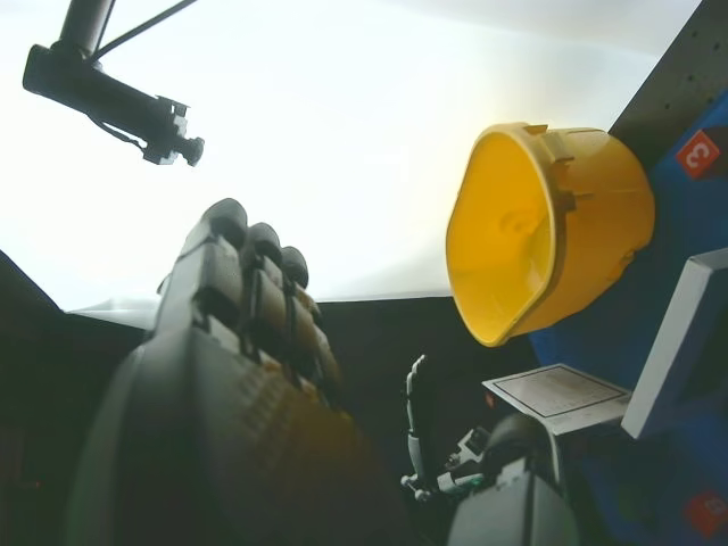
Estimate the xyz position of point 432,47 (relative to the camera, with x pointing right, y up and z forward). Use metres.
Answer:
(0.061, 0.268, 0.392)

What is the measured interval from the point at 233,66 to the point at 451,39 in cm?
22.3

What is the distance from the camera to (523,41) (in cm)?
39.0

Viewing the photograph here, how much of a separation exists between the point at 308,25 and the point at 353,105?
95 millimetres

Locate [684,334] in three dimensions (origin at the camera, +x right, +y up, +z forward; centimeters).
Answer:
(22.3, -1.8, 27.2)

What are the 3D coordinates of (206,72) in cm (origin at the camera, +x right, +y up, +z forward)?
(-17.2, 24.6, 39.5)

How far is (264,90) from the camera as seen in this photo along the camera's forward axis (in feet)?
1.368

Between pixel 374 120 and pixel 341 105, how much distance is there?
0.043 meters

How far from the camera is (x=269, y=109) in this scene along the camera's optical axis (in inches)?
17.18

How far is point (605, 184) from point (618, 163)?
1.38 inches

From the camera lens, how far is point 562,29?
0.381 metres

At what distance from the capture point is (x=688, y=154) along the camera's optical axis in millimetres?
339

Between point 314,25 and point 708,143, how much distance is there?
0.370 m

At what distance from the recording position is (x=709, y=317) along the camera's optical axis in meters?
0.267

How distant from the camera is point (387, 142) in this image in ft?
1.600

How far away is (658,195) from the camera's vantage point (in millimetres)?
382

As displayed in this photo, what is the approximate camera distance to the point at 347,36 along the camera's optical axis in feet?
1.240

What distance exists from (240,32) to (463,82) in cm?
23.6
